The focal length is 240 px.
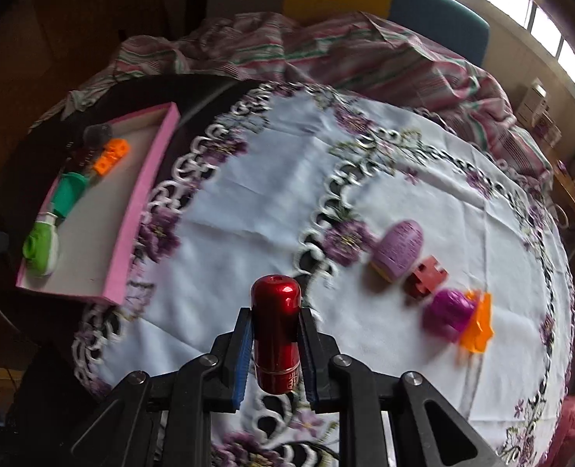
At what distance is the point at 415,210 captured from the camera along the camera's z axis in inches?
10.31

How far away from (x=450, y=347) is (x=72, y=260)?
434 mm

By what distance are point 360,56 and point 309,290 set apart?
565 mm

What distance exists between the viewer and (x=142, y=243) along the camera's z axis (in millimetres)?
211

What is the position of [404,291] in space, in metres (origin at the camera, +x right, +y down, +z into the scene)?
(0.117, 0.055, 0.212)

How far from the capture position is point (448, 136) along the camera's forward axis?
34.6 cm

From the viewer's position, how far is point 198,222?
230 millimetres

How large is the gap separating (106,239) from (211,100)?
290 mm

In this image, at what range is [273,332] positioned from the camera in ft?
0.360

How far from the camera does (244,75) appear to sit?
18.93 inches

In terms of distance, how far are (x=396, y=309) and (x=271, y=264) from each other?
0.418 feet

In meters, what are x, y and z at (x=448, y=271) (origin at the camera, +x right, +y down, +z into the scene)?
(0.185, 0.039, 0.225)

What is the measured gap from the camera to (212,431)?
13.6cm

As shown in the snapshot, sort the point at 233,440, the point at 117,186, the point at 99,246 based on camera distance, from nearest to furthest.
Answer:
the point at 233,440, the point at 99,246, the point at 117,186

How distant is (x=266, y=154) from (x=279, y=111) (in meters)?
0.105

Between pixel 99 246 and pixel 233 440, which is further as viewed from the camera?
pixel 99 246

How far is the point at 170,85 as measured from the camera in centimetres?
41.4

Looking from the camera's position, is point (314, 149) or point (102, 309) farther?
point (314, 149)

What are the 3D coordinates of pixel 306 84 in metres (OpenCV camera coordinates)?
(0.039, -0.287, 0.393)

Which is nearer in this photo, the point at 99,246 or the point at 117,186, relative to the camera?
the point at 99,246

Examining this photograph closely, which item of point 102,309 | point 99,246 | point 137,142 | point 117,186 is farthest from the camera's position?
point 137,142

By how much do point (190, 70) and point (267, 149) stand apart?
50.0 centimetres

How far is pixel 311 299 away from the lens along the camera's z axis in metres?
0.203
